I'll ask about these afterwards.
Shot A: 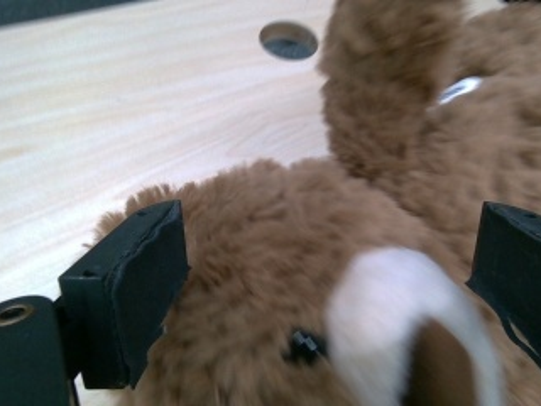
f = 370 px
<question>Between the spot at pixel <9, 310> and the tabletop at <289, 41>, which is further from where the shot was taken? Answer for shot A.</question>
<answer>That would be the tabletop at <289, 41>.</answer>
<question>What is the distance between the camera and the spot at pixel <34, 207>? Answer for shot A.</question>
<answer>Approximately 0.22 metres.</answer>
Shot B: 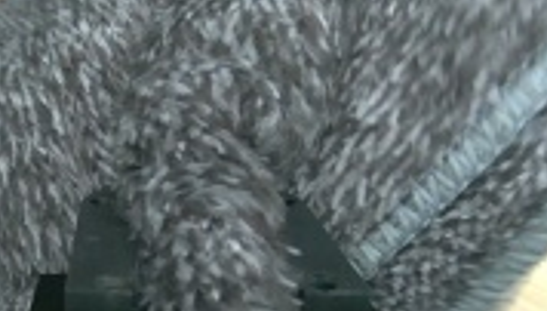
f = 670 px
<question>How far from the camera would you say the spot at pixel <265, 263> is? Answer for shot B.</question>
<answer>Depth: 0.08 metres.</answer>
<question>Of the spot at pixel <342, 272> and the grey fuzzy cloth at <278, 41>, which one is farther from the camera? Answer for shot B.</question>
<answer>The grey fuzzy cloth at <278, 41>, by depth.</answer>
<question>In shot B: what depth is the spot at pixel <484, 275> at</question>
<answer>The spot at pixel <484, 275> sits about 0.11 metres away.</answer>
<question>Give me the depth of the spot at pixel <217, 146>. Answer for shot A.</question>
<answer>It's 0.25 metres away.</answer>
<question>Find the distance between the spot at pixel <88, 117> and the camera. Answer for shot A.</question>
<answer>I'd say 0.25 metres.</answer>
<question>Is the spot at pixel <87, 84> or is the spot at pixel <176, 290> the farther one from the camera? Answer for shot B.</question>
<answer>My answer is the spot at pixel <87, 84>.</answer>
